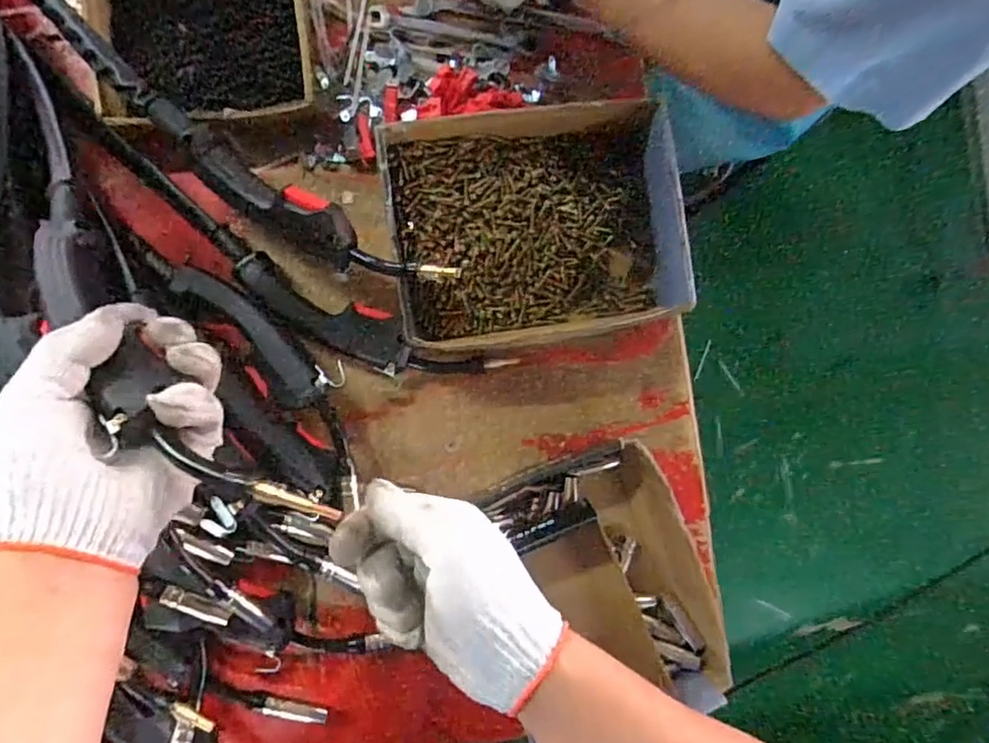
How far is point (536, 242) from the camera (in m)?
0.49
